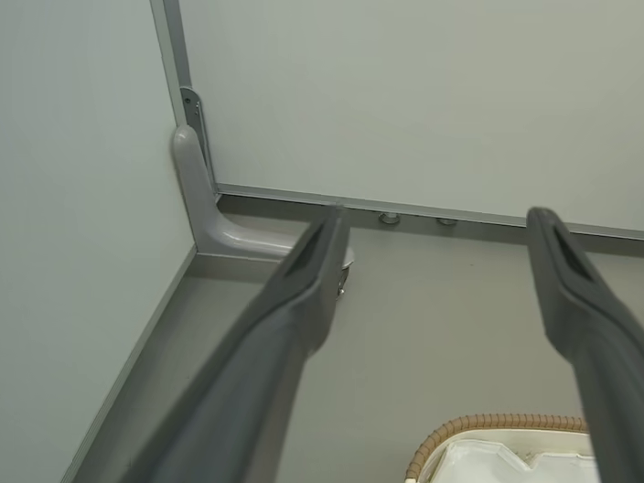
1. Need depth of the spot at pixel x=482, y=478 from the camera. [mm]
408 mm
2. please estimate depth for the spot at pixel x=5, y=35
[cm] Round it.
30 cm
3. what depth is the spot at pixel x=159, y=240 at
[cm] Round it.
55 cm
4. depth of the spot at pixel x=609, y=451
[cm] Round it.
6 cm
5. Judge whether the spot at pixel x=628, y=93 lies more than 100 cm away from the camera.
no
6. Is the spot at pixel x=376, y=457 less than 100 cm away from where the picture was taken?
yes
